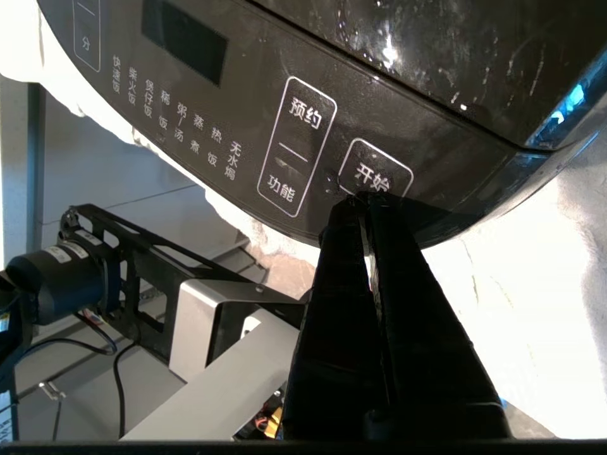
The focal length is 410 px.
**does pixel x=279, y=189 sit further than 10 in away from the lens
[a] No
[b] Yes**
[a] No

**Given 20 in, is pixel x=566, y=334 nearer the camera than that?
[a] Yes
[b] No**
[a] Yes

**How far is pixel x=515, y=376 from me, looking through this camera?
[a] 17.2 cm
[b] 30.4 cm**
[b] 30.4 cm

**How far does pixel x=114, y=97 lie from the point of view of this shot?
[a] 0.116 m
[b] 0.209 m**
[b] 0.209 m

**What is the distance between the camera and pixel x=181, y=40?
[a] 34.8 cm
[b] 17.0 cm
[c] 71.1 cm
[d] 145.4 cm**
[b] 17.0 cm

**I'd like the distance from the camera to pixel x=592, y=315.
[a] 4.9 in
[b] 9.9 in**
[b] 9.9 in

